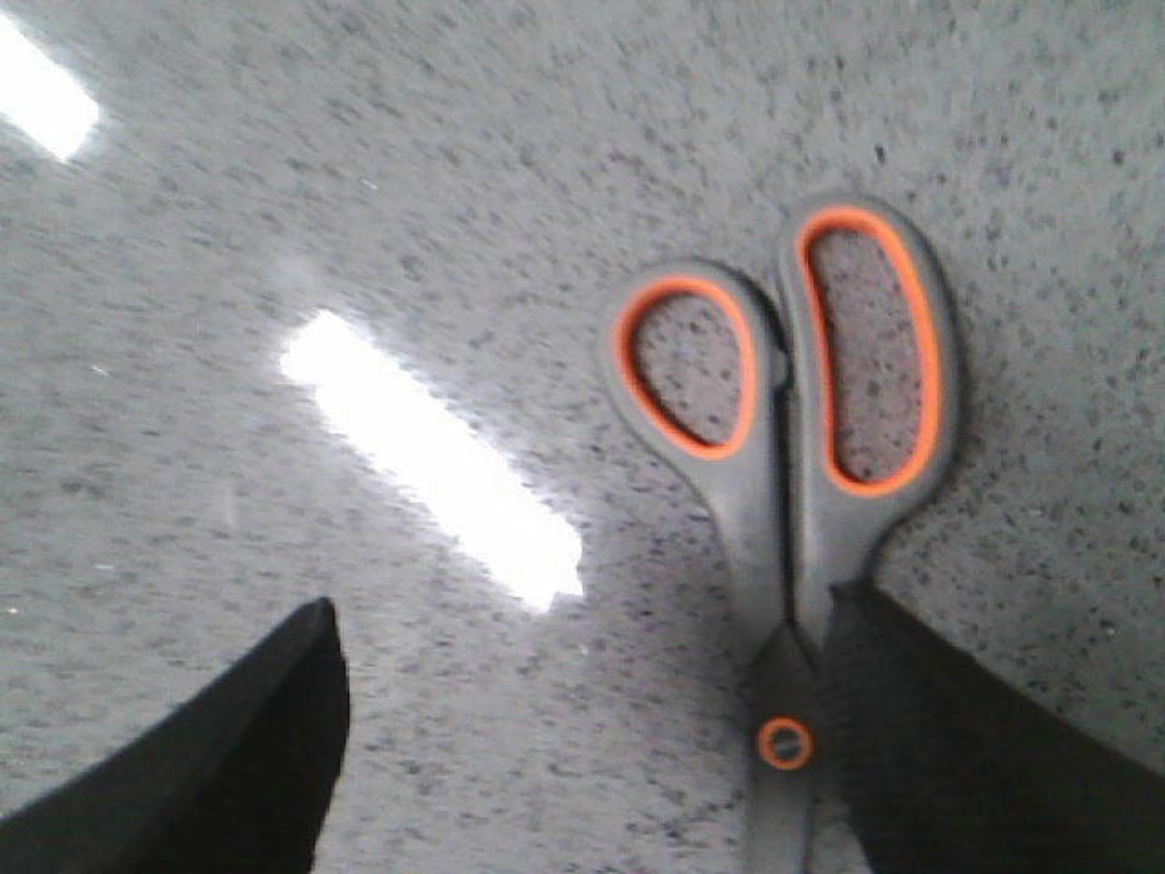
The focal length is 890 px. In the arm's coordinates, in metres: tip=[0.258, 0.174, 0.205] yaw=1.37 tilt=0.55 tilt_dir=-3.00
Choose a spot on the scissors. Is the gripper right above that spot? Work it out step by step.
Scissors: pixel (803, 527)
Going straight down, the gripper lands at: (674, 614)
Offset right in the image: about 0.030 m
Offset up in the image: about 0.018 m
Image right, in the arm's axes = (cos(yaw), sin(yaw)) = (cos(1.37), sin(1.37)) = (0.199, 0.980)
Image up, in the arm's axes = (-sin(yaw), cos(yaw)) = (-0.980, 0.199)
Move = offset right * image right + offset up * image up = 0.030 * (0.199, 0.980) + 0.018 * (-0.980, 0.199) = (-0.012, 0.033) m
Target = tip + move = (0.258, 0.174) + (-0.012, 0.033) = (0.246, 0.207) m
Length of the move = sqrt((-0.012)^2 + 0.033^2) = 0.035 m
Lined up (within 0.02 m)? 0.035 >= 0.02, so no
